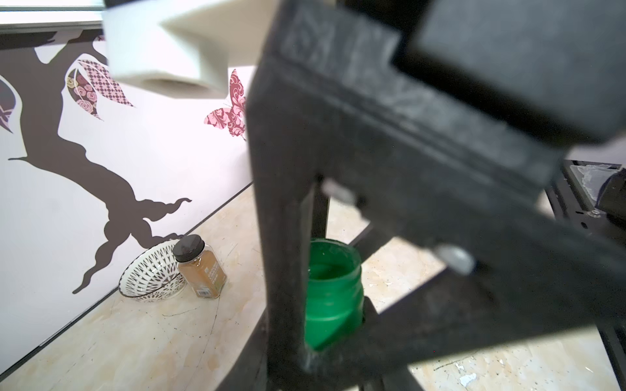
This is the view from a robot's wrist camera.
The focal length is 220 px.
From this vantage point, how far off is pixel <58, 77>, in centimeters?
35.5 cm
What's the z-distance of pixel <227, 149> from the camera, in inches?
25.4 in
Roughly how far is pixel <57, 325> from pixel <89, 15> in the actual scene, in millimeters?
507 mm
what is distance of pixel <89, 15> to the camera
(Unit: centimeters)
35.4 cm
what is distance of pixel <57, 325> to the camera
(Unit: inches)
15.6 in
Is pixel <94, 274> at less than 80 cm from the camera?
yes
